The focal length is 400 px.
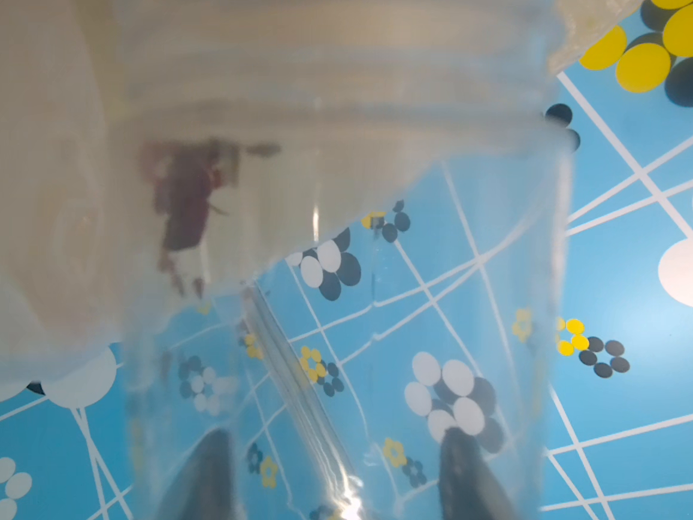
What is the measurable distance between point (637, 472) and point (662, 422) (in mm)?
57

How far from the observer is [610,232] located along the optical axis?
36.1cm

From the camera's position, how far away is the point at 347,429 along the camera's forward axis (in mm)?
152

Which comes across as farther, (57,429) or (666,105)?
(57,429)

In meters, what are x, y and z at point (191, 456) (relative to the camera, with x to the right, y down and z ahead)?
(-0.036, 0.042, 0.094)

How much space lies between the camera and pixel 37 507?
0.411m

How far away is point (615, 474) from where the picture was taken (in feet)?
1.394

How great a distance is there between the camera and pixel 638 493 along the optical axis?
1.379ft

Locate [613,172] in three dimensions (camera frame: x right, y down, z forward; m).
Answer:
(0.220, -0.069, 0.346)

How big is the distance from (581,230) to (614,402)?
157 mm

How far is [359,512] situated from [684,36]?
0.366 m

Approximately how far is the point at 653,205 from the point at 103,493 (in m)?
0.600

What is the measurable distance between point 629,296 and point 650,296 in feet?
0.046

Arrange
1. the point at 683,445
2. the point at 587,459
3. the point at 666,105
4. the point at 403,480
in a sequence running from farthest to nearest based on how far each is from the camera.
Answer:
the point at 587,459
the point at 683,445
the point at 666,105
the point at 403,480

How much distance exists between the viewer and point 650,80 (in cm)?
31.4

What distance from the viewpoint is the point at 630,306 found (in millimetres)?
372

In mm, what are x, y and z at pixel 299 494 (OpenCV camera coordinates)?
(-19, 84, 163)

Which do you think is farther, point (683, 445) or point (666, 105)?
point (683, 445)

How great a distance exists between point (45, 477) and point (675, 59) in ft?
2.216

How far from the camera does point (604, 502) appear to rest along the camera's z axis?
440 mm

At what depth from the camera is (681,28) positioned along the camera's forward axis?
295mm

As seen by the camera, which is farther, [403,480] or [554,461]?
[554,461]

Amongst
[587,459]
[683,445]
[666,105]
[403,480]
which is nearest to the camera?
[403,480]
